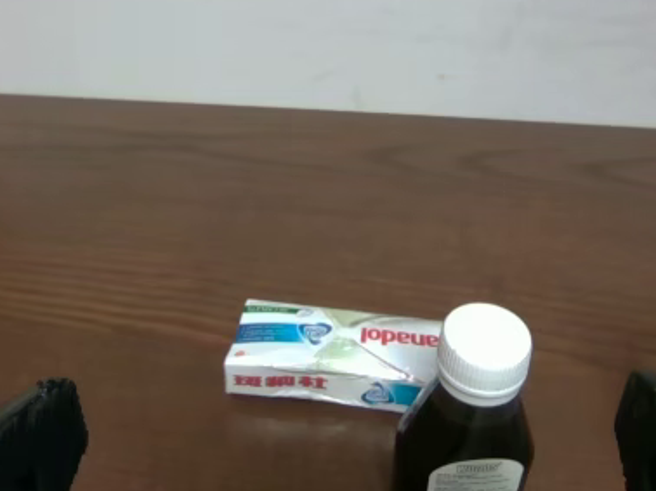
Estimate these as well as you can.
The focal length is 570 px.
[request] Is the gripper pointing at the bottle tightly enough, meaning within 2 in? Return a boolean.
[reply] false
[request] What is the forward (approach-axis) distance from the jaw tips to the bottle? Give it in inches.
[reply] 2.6
